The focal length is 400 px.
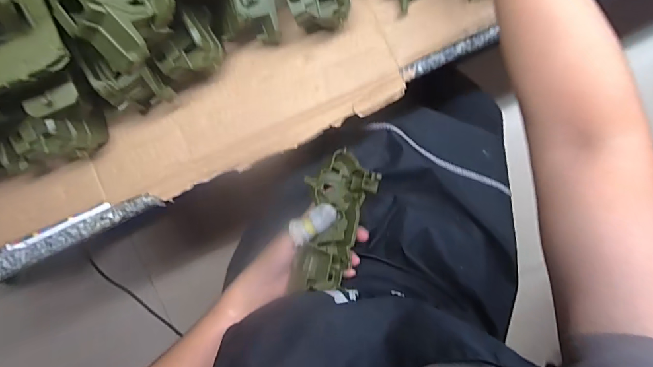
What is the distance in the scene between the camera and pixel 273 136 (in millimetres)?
408

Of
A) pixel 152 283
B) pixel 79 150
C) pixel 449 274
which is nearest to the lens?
pixel 79 150

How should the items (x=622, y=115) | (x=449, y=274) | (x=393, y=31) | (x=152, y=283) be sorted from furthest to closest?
1. (x=152, y=283)
2. (x=449, y=274)
3. (x=393, y=31)
4. (x=622, y=115)

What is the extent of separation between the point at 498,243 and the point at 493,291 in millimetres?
63

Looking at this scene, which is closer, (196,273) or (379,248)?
(379,248)

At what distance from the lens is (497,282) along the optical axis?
531mm

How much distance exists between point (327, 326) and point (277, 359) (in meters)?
0.045

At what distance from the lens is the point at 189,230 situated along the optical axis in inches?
45.61

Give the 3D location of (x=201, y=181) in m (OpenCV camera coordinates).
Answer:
(-0.127, -0.002, 0.410)

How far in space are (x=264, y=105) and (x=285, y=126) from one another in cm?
3.0

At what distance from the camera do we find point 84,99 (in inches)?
14.41

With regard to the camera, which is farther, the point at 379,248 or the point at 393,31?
the point at 379,248

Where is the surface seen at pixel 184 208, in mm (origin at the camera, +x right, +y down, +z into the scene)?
(-403, 70, 1147)

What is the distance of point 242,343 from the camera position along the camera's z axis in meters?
0.327

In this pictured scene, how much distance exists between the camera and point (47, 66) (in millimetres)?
296

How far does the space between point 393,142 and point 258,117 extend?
0.190 metres

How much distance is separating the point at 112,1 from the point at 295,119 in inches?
7.27

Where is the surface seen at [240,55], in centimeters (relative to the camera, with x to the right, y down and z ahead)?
(-8.7, -13.0, 41.0)

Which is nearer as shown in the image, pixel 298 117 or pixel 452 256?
pixel 298 117

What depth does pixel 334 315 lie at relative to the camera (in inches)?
13.00

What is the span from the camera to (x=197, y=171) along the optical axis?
16.06 inches

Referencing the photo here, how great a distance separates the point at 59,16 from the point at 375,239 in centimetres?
38.8

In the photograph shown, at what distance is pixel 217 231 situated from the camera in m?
1.177
